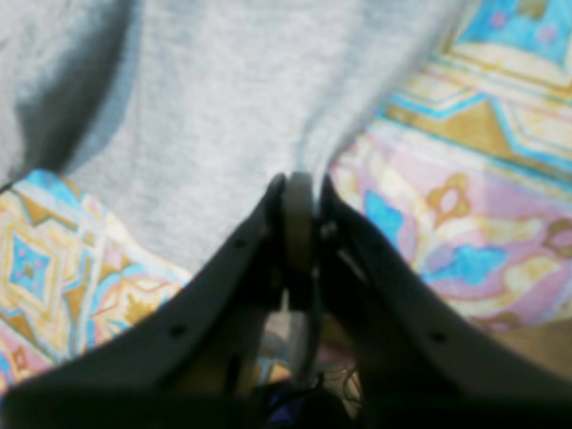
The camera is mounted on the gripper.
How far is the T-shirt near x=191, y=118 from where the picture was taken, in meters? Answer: 0.13 m
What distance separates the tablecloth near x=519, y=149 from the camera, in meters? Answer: 0.09 m
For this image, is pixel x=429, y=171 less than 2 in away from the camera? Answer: no
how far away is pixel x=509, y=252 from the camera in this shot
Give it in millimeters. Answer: 97 mm
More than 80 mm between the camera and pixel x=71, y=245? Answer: yes
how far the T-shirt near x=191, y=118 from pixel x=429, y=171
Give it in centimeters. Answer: 9 cm
